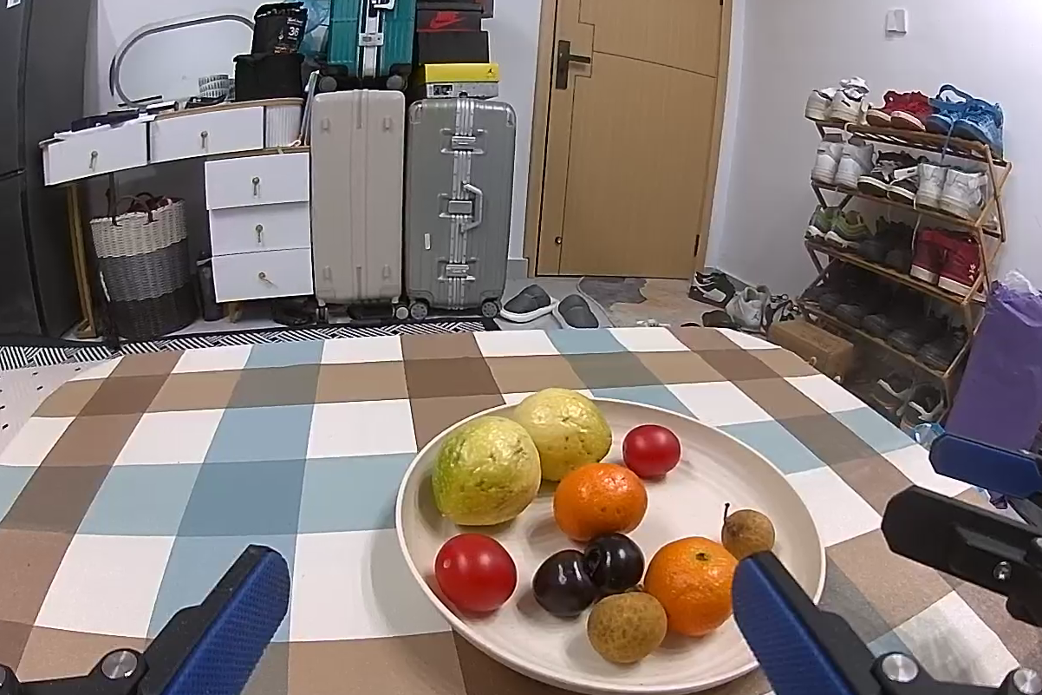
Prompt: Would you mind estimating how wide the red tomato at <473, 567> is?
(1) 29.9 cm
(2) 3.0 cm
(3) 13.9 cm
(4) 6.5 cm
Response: (2)

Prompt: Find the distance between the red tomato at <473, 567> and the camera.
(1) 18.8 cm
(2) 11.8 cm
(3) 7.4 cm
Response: (1)

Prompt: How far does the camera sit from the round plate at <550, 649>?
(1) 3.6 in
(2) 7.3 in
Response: (2)

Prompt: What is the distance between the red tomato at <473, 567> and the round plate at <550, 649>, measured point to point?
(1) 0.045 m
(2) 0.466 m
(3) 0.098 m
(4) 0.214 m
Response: (1)

